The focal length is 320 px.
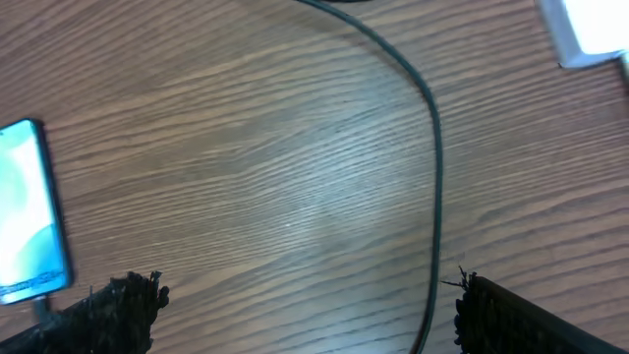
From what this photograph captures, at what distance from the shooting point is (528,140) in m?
0.216

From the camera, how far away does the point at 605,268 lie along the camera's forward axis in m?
0.204

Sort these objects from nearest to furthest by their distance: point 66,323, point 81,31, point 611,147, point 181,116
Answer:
1. point 66,323
2. point 611,147
3. point 181,116
4. point 81,31

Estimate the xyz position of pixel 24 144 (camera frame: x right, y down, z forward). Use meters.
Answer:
(-0.263, -0.029, 0.288)

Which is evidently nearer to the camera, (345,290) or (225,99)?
(345,290)

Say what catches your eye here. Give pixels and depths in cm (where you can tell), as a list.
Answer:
- cable (438, 149)
- phone (24, 212): 28.7 cm
- strip (590, 24): 19.0 cm

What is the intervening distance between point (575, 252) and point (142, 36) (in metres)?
0.373

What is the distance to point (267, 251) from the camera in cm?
24.8

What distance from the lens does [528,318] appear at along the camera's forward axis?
0.223 ft

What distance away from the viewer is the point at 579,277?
20.7 cm

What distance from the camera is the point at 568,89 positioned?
0.213 metres

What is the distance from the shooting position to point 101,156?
0.281m

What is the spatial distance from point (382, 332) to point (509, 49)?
0.720 ft

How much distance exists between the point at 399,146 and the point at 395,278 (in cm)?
9.6

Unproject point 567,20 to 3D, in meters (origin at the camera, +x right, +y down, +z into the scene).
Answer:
(0.159, -0.097, 0.197)

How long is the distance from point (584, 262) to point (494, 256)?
5.4cm

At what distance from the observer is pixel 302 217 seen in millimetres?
244

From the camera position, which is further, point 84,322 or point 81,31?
point 81,31
